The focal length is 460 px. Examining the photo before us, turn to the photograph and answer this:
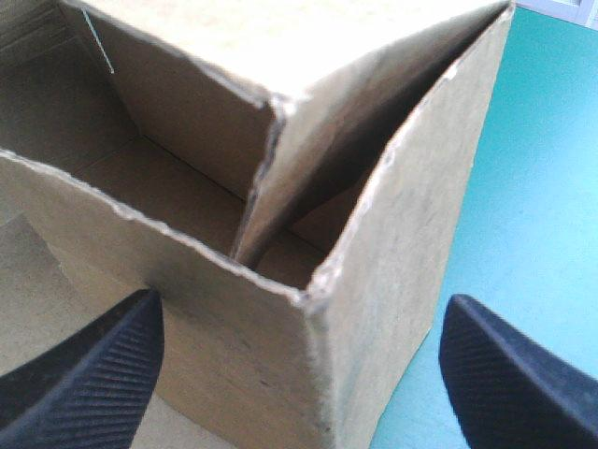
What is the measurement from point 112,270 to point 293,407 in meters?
0.064

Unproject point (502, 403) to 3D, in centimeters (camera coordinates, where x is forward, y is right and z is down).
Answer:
(9.1, 4.0, 3.9)

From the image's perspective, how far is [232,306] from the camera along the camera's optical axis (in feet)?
0.321

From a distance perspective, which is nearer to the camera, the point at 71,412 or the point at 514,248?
the point at 71,412

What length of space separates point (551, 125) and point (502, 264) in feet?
0.436

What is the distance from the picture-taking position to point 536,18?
437 millimetres

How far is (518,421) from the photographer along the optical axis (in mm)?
85

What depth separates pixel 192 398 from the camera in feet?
0.629

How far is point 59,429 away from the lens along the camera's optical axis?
0.072m

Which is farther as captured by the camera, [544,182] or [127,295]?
[544,182]

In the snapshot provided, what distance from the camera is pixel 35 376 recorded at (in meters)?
0.078

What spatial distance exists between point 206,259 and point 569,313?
0.238 m

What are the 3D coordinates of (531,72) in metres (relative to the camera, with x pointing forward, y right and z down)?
(0.386, 0.193, -0.108)

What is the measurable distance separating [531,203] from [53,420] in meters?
0.300

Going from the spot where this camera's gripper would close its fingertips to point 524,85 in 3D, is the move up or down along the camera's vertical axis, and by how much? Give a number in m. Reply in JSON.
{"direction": "up", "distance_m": 0.127}

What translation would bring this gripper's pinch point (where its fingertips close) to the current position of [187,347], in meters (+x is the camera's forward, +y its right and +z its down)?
(0.018, -0.035, 0.012)

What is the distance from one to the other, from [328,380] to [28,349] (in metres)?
0.238

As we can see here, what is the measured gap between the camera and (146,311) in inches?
4.24

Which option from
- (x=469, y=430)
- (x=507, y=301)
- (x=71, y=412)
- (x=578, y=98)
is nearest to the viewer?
(x=71, y=412)

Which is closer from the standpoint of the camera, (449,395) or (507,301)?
(449,395)

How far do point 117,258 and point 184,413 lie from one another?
0.143m

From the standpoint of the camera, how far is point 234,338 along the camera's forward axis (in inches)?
4.37

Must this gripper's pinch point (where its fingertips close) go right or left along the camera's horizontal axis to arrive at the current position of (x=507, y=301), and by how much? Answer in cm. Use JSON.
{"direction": "right", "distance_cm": 11.6}

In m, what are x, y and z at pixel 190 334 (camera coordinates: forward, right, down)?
(0.130, -0.030, 0.037)

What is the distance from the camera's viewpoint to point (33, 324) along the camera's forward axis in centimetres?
28.1

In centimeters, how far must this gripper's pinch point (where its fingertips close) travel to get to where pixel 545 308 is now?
19.2

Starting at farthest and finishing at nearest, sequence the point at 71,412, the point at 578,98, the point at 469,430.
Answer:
1. the point at 578,98
2. the point at 469,430
3. the point at 71,412
